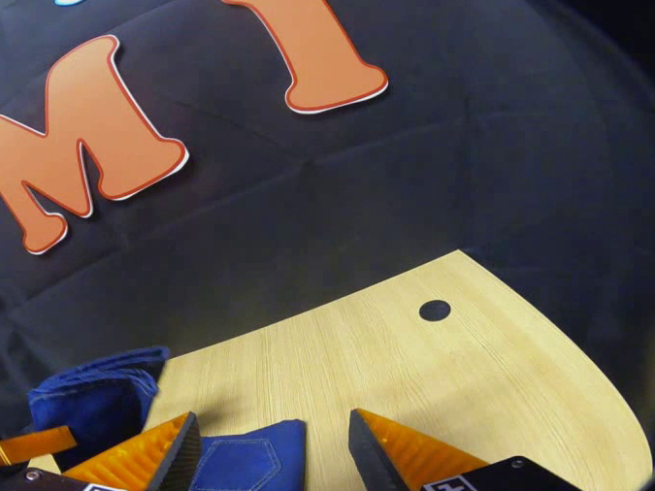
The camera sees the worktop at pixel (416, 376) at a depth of 37 cm.
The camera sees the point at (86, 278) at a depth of 42 cm.
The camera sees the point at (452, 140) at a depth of 45 cm.
